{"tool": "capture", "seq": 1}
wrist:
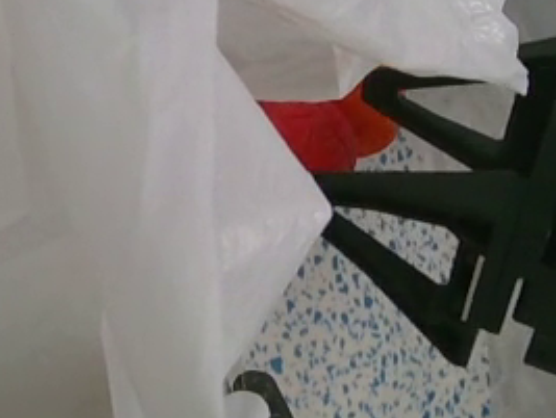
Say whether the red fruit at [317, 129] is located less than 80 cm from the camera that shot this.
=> Yes.
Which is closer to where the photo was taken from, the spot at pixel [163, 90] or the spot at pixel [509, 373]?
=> The spot at pixel [163, 90].
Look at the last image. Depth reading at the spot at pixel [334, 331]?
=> 39.2 cm.
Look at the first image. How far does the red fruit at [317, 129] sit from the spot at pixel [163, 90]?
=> 24.6 cm.
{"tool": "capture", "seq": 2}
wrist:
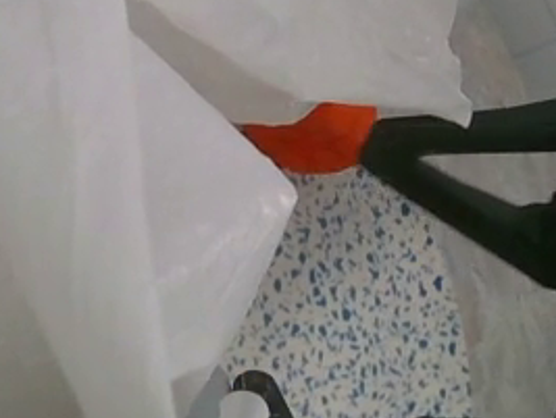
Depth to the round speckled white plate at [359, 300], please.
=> 43.7 cm.
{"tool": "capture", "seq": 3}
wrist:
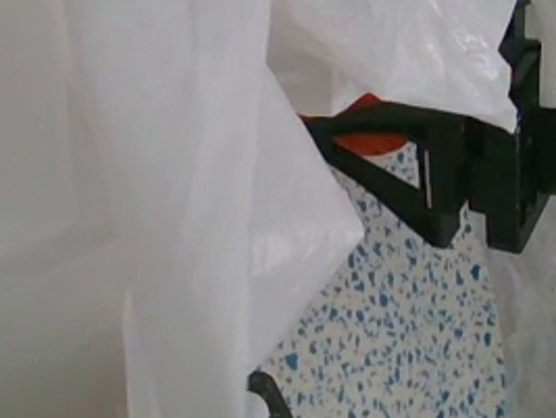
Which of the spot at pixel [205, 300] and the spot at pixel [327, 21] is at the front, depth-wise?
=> The spot at pixel [205, 300].
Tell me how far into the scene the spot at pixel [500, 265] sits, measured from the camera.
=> 52.7 cm.
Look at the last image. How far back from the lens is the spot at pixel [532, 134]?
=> 32.2 cm.
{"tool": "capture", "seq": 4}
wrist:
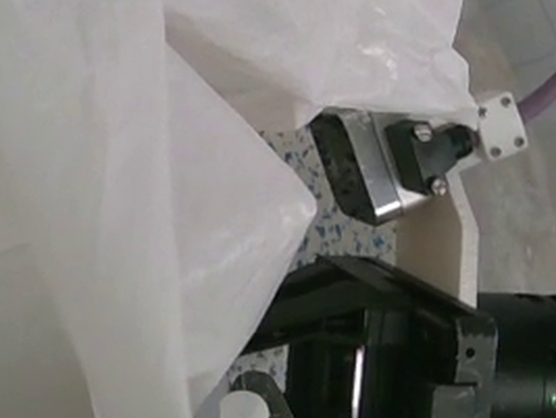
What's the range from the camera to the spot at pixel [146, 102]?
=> 9.8 cm.
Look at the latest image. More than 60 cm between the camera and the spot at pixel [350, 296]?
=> No.
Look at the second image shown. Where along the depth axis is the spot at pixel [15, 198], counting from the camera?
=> 8.5 cm.
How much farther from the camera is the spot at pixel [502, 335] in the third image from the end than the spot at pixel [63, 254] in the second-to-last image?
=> 27.3 cm.
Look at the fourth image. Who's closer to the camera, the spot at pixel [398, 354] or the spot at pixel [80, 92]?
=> The spot at pixel [80, 92].
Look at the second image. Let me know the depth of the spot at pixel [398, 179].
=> 21.2 cm.
